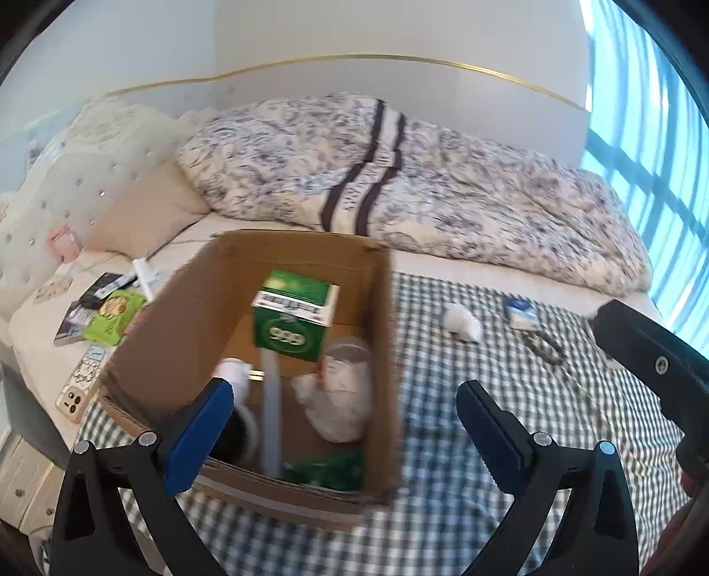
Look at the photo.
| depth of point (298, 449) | 25 cm |
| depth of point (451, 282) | 47 cm |
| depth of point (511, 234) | 50 cm |
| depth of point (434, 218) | 55 cm |
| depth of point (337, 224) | 59 cm |
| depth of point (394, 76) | 87 cm |
